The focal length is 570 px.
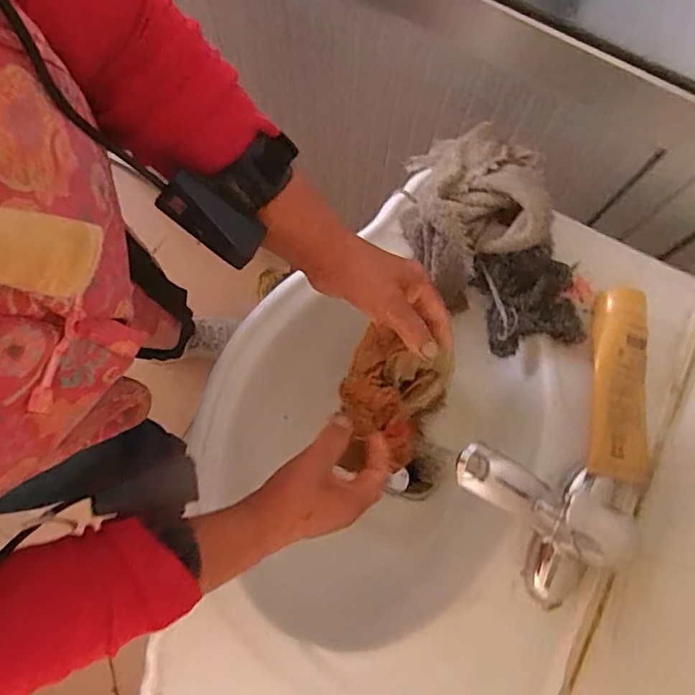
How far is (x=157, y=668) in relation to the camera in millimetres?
490

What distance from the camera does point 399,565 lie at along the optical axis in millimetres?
576

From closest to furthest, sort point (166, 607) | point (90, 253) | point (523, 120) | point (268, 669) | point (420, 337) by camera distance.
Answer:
point (90, 253) → point (166, 607) → point (420, 337) → point (268, 669) → point (523, 120)

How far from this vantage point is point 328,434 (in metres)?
0.456

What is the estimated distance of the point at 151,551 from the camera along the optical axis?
0.360m

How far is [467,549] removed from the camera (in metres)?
0.581

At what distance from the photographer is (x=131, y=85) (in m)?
0.352

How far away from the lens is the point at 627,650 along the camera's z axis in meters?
0.448

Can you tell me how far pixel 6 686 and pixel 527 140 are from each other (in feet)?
2.084

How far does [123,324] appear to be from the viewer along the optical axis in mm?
325

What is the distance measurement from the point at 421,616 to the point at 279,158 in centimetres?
41.8

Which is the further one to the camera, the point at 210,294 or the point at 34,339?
the point at 210,294

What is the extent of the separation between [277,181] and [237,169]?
0.096 feet

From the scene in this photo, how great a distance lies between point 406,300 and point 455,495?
0.971 ft

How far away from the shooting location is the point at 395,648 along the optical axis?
504 millimetres

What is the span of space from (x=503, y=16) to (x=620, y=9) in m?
0.097

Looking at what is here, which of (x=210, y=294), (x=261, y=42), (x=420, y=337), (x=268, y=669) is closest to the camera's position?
(x=420, y=337)

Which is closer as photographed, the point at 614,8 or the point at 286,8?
the point at 614,8

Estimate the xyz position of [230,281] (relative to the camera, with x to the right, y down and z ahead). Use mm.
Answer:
(-265, -149, 1280)

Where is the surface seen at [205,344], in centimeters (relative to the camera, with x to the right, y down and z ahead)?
(-30.5, -0.5, 121.9)

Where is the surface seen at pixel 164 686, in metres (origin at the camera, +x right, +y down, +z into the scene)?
(-0.157, 0.290, 0.485)

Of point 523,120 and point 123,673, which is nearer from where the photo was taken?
point 523,120

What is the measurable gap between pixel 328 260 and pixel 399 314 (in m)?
0.068
